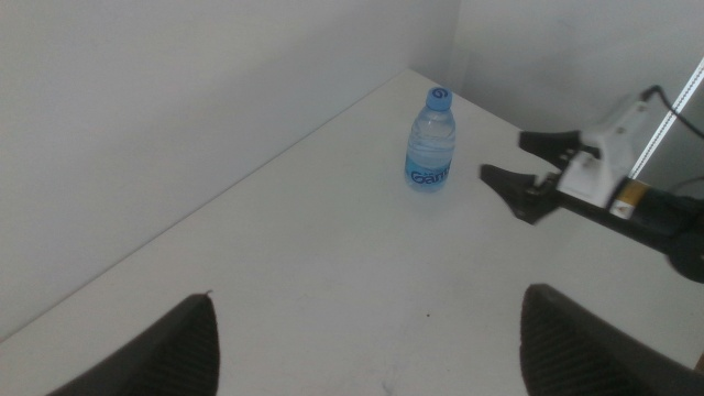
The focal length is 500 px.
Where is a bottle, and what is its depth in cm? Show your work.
Pixel: (431, 139)
Edges: (409, 135), (454, 143)
Apparent size = √((454 − 409)² + (143 − 135)²) = 46 px
Physical size ≈ 6.1 cm
Depth = focal length × physical size / apparent size = 500 × 6.1 / 46 = 66.3 cm
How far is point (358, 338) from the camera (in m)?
0.61
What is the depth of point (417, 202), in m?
0.73
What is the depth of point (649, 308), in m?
0.61
